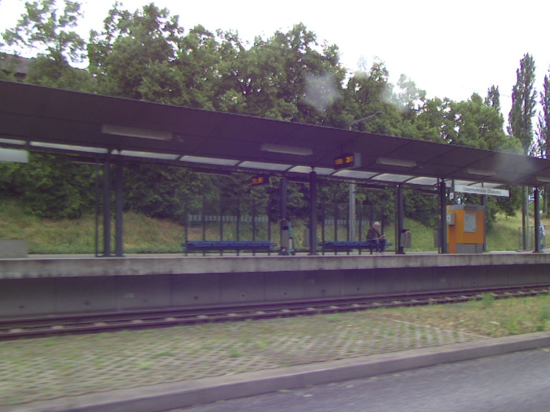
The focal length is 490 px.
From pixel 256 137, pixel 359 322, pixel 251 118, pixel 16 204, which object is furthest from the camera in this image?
pixel 16 204

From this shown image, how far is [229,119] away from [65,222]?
21.7 m

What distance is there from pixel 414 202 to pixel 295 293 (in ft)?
135

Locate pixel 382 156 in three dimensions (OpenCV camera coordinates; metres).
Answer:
(3.31, -1.45, 15.13)

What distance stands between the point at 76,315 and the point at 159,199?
26456 millimetres

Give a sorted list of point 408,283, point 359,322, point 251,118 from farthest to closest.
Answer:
point 408,283
point 251,118
point 359,322

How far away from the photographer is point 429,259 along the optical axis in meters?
14.4

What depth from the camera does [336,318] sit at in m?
7.95

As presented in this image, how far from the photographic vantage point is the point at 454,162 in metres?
17.7

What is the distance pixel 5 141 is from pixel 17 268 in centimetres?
453

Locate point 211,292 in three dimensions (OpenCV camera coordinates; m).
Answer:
(-1.51, 1.99, 11.67)

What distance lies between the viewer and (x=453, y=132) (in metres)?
57.9

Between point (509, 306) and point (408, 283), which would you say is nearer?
point (509, 306)

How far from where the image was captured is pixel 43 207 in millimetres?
30865

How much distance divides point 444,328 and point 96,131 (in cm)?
897

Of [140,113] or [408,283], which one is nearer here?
[140,113]

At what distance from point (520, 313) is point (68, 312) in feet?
27.8

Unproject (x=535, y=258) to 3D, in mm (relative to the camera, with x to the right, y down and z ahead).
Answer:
(9186, 1765, 17156)

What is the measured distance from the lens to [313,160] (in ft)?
50.8

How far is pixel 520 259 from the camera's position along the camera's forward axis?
54.6 feet

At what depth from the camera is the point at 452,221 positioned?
20491 millimetres

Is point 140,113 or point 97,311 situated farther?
point 140,113

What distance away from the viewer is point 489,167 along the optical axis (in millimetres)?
17689
